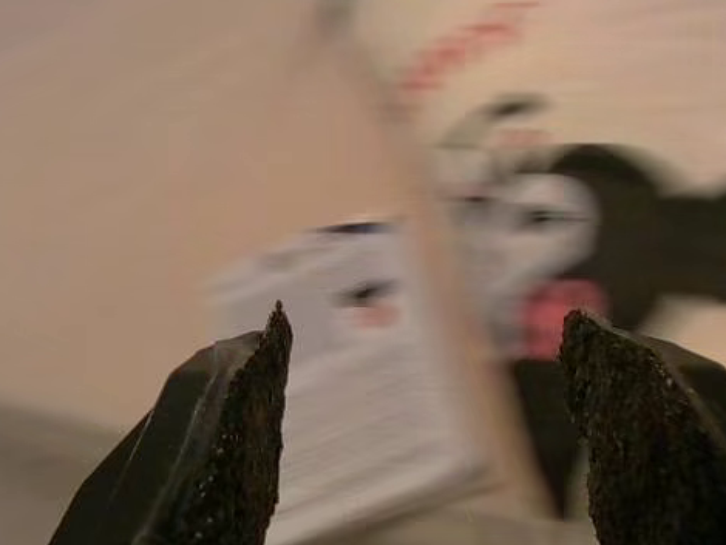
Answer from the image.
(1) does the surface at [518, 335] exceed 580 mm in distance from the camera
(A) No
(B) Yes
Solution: A
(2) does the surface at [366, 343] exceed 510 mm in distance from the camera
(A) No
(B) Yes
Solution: A
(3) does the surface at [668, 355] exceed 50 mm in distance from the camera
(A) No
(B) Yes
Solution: B
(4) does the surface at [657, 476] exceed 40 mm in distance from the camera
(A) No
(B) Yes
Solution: B
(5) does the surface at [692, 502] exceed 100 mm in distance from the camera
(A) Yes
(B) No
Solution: B
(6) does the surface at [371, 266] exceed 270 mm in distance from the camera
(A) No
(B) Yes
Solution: B
